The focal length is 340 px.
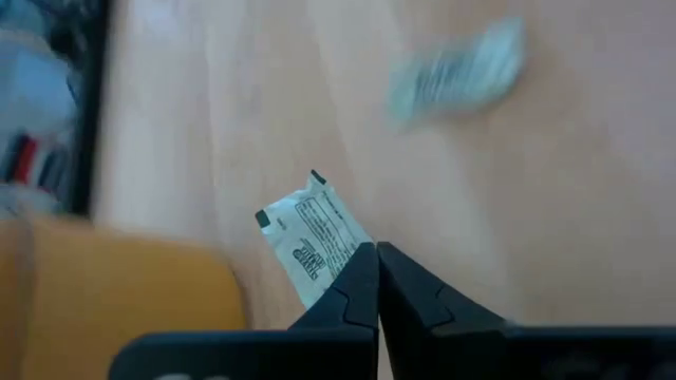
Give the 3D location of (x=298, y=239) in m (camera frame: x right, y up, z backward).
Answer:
(-0.016, -0.017, -0.130)

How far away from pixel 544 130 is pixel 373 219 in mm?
75

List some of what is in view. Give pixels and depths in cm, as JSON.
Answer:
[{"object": "sachet", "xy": [307, 234], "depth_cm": 12.9}]

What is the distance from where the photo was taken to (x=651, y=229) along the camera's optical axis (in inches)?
3.99

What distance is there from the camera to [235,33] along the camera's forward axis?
10.01 inches

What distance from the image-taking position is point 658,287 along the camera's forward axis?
97mm

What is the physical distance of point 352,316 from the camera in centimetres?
6.2

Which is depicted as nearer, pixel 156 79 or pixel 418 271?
pixel 418 271

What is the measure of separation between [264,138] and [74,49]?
347 millimetres

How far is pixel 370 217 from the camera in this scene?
0.153m

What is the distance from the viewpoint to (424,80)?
0.506 ft

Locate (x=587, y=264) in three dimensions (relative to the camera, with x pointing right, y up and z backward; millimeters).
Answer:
(78, -22, -107)

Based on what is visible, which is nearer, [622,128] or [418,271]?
[418,271]

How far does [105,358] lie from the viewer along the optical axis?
0.115m

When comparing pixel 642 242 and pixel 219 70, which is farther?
pixel 219 70

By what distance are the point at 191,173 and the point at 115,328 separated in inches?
5.28

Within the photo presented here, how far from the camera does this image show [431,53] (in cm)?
15.8
